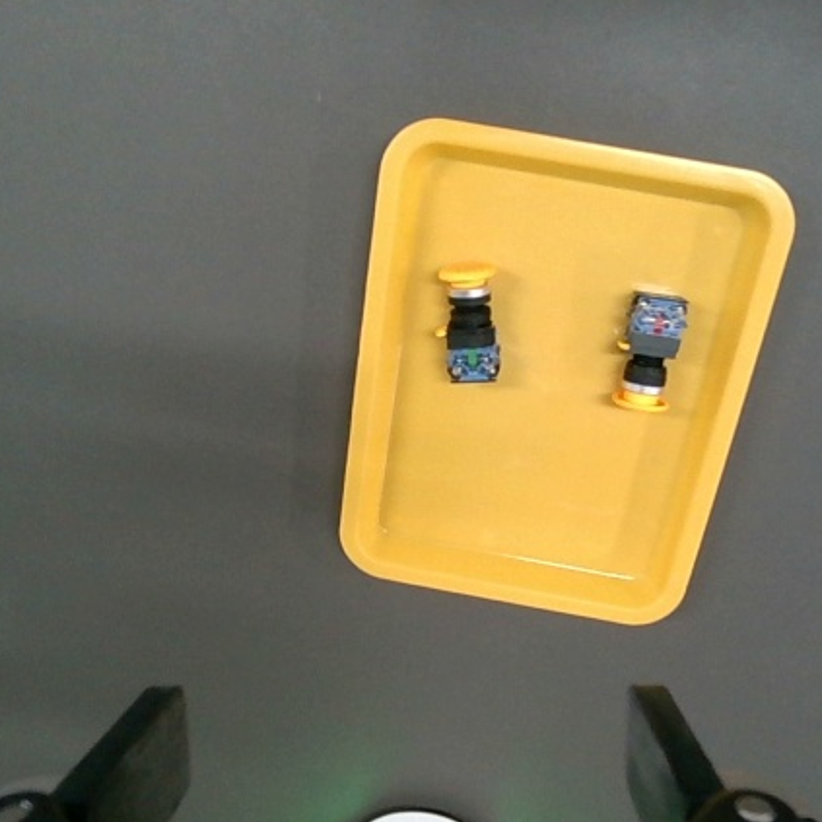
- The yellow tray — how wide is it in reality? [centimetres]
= 26.3
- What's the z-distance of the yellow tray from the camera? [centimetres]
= 57.6
